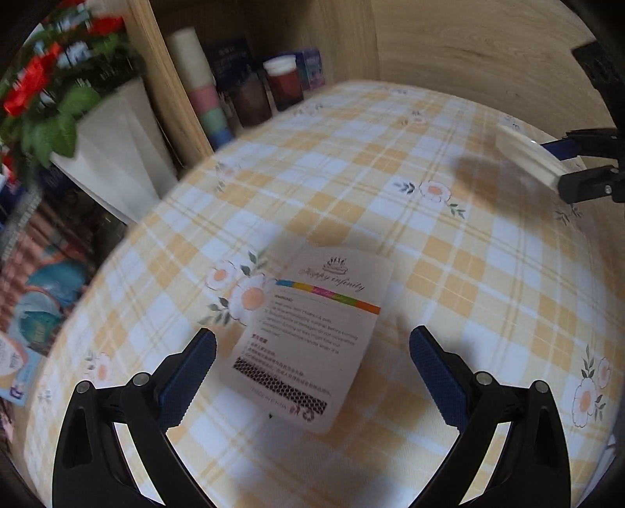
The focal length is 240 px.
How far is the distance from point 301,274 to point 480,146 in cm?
27.9

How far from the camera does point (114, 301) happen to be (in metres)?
0.19

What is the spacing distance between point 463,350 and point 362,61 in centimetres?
63.2

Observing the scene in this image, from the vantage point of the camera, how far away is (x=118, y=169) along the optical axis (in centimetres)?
21.9

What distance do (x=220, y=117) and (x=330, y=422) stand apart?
0.41 metres

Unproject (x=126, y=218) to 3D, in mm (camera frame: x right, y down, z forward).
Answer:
(-282, -64, 285)

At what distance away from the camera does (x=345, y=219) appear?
0.615 ft

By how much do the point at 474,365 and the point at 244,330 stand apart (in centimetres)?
14.6

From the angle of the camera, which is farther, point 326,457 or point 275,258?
point 275,258

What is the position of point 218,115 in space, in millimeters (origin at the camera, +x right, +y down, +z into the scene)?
(-147, -232, 315)

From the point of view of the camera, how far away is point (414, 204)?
0.18 m

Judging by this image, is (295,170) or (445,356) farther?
(295,170)

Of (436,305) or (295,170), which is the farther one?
(295,170)

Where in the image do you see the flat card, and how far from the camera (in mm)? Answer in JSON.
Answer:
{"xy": [315, 334], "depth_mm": 126}

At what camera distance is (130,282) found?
0.20 m

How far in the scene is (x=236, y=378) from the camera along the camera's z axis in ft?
0.38

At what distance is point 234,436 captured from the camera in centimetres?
10.8

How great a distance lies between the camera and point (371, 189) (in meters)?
0.20
